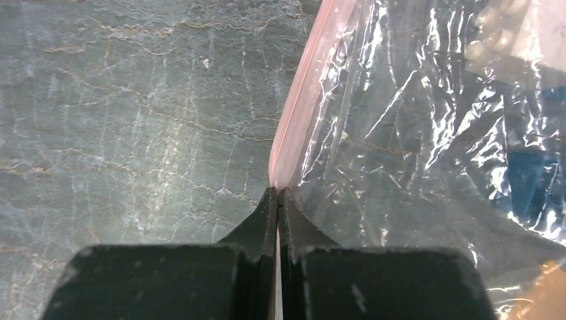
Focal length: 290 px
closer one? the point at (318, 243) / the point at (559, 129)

The point at (318, 243)

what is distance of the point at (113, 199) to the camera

15.7 centimeters

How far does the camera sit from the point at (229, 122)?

15.2 centimeters

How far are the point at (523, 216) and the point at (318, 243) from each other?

14.9 centimeters

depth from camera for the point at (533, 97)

15.1 centimeters

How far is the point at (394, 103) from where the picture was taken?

15.1 centimeters

